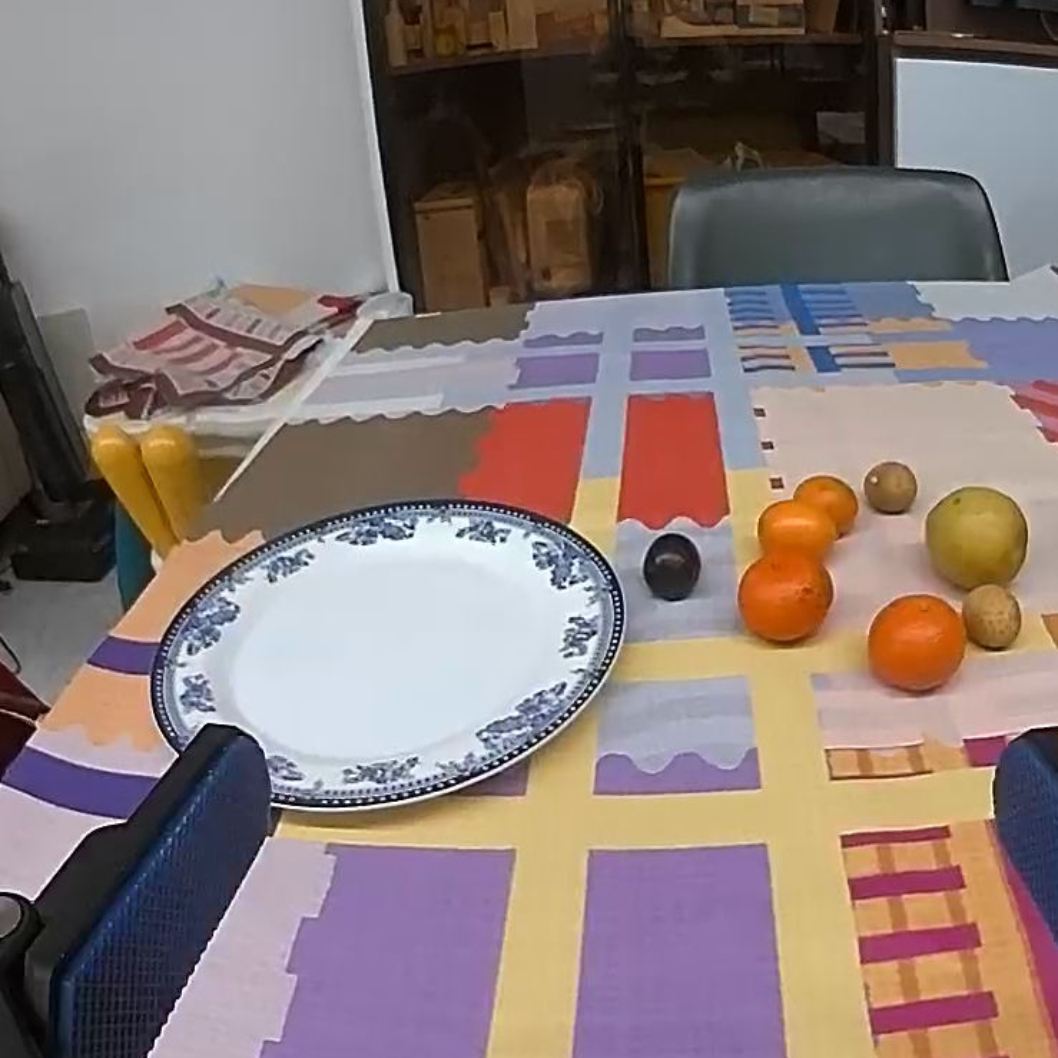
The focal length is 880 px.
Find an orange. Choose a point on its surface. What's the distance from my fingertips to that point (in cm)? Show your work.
Where the fingertips would meet: at (629, 713), depth ≈ 13.1 cm
Orange: at (915, 644), depth ≈ 33.5 cm
Forward = object depth - fingertip depth = 33.5 - 13.1 = 20.4 cm
Right of the fingertips ≈ 11.3 cm
Down from the fingertips ≈ 2.9 cm
Total distance = √(forward² + right² + down²) = √(20.4² + 11.3² + 2.9²) = 23.5 cm
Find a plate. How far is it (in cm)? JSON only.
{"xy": [398, 650], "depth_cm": 38.8}
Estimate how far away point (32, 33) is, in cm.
149.3
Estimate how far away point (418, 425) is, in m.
0.616
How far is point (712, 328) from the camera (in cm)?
76.4
